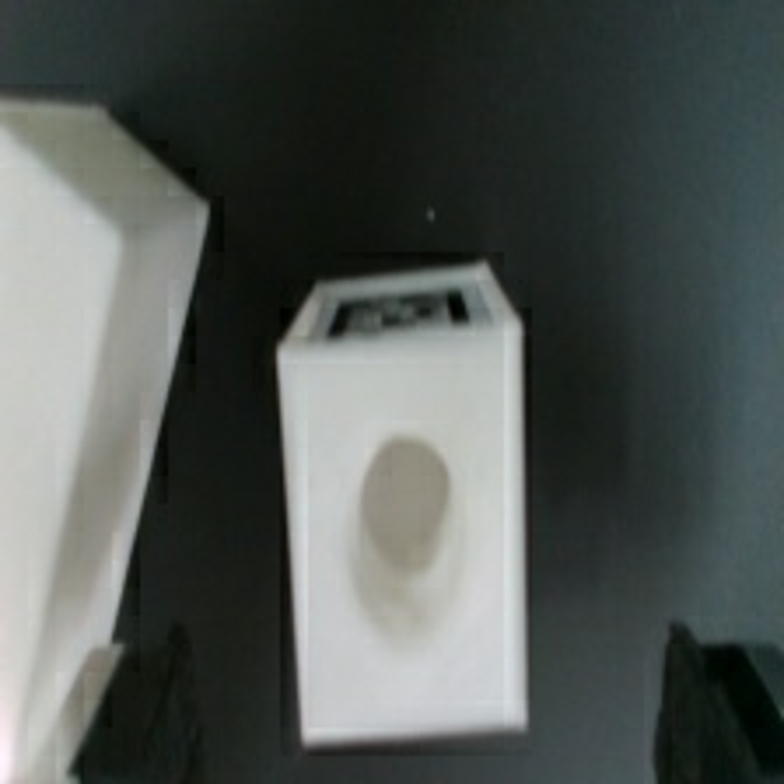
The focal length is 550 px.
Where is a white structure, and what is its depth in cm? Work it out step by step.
Position in the image: (400, 397)
Endpoints: (287, 511), (521, 496)
Size in the image = sqrt((521 - 287)^2 + (511 - 496)^2) = 234 px
Actual size: about 3.1 cm
Distance from the camera = focal length * actual size / size in the image = 550 * 3.1 / 234 = 7.3 cm
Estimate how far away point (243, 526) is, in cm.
10.7
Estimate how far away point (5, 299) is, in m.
0.070
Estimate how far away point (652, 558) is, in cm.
10.5
